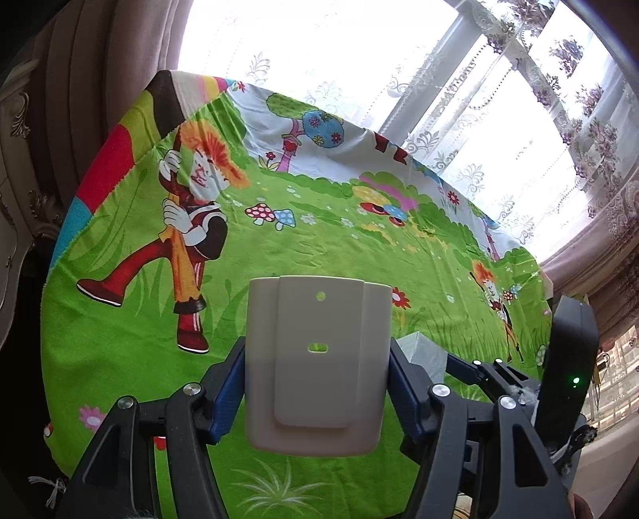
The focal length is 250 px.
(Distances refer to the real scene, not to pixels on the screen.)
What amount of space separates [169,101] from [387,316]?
27.0 centimetres

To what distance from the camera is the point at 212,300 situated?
0.669ft

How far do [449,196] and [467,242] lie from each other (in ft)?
0.431

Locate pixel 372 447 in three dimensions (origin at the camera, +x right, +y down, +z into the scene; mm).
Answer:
(26, 77, 89)

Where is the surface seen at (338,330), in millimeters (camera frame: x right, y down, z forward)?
(9, 22, 97)

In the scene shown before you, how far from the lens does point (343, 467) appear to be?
0.535ft

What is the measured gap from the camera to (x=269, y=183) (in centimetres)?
32.8

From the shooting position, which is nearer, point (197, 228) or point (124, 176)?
point (124, 176)

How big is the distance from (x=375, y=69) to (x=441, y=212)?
14.88 inches

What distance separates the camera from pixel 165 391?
0.141m

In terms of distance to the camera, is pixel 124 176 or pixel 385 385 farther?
pixel 124 176

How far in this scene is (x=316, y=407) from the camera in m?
0.090

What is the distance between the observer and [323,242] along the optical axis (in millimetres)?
304

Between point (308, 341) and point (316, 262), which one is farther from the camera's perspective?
point (316, 262)

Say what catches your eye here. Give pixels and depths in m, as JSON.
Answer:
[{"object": "white holder", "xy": [318, 367], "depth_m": 0.093}]

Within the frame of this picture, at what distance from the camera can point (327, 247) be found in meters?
0.301

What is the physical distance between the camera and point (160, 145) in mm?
176

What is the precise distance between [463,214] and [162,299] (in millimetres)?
678
